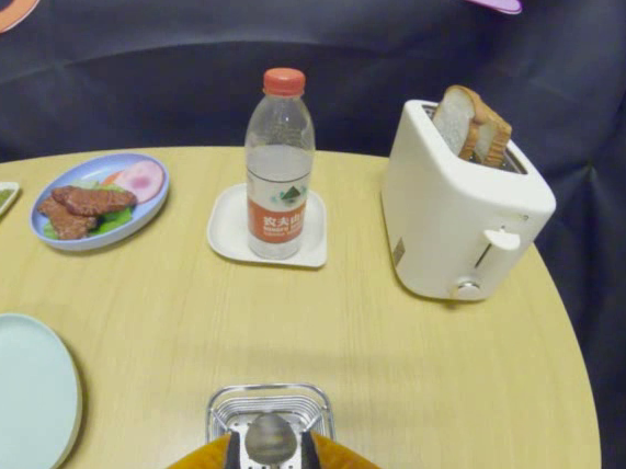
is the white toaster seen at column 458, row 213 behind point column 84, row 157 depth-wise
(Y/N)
N

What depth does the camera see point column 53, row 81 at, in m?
0.497 m

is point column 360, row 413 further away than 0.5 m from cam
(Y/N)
N

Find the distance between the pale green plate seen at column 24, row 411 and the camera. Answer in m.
0.205 m

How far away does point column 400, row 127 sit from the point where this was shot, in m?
0.410 m

